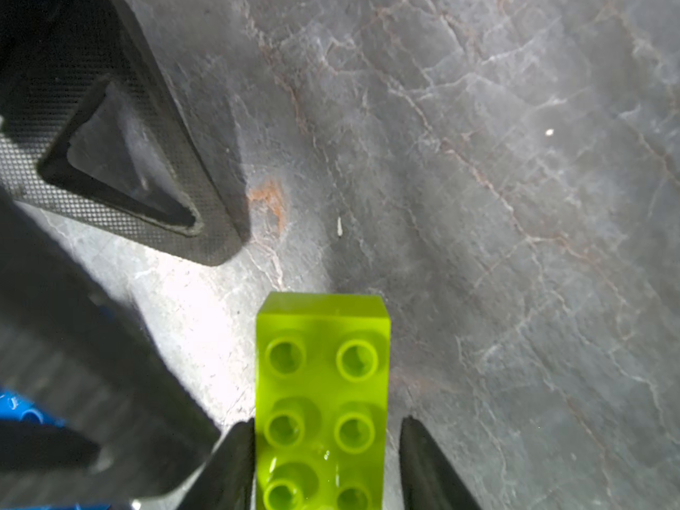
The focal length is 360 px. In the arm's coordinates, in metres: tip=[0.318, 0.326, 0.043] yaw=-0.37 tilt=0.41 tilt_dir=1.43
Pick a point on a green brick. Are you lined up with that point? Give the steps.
Green brick: at (322, 336)
Going straight down, the gripper lands at: (331, 439)
Error right in the image ≈ -0.001 m
Error up in the image ≈ 0.028 m
Image right, in the arm's axes = (cos(yaw), sin(yaw)) = (cos(-0.37), sin(-0.37)) = (0.932, -0.362)
Image up, in the arm's axes = (-sin(yaw), cos(yaw)) = (0.362, 0.932)
Move = error right · image right + error up · image up = -0.001 · (0.932, -0.362) + 0.028 · (0.362, 0.932) = (0.009, 0.026) m
Goal = tip + move = (0.318, 0.326) + (0.009, 0.026) = (0.327, 0.352) m
Distance to move = √(0.009² + 0.026²) = 0.028 m
Lined up (within 0.02 m)? 0.028 ≥ 0.02, so no
